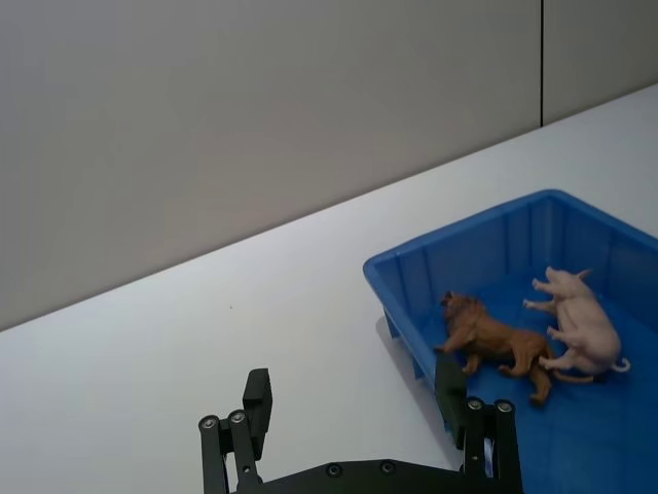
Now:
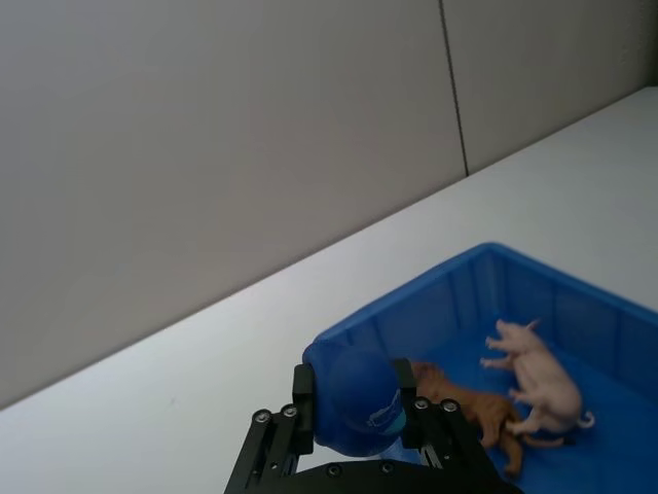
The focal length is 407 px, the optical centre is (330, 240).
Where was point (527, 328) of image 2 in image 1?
[577, 277]
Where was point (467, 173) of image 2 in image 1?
[541, 123]
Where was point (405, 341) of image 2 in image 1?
[452, 275]
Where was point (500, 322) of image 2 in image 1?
[549, 269]
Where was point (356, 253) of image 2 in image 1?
[414, 194]
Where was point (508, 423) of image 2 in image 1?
[541, 358]
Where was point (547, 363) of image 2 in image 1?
[591, 309]
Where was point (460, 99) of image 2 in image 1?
[546, 40]
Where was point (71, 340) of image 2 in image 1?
[149, 246]
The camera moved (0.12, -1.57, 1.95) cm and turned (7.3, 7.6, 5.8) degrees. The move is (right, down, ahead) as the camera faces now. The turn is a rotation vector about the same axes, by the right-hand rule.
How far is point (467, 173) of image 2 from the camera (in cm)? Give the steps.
In image 1: (541, 123)
Lens distortion: small
With the camera's turn undone = (541, 123) rotated by (-7.3, -7.6, -5.8) degrees = (463, 166)
Parallax in y = 166 - 173 = -7 px, too small to triangulate
Depth by eye: about 65.2 cm
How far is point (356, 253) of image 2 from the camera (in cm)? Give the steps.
In image 1: (414, 194)
Lens distortion: small
With the camera's turn undone = (414, 194) rotated by (-7.3, -7.6, -5.8) degrees = (356, 241)
Parallax in y = 241 - 253 = -12 px
Pixels from centre = 241 - 240 = 1 px
Depth = (focal length * move down - pixels from centre * move ahead) / parallax = (407 * (-1.57) - 1 * 1.95) / (-12) = (-638.99 - 1.95) / (-12) = -640.94 / (-12) = 53.4 cm
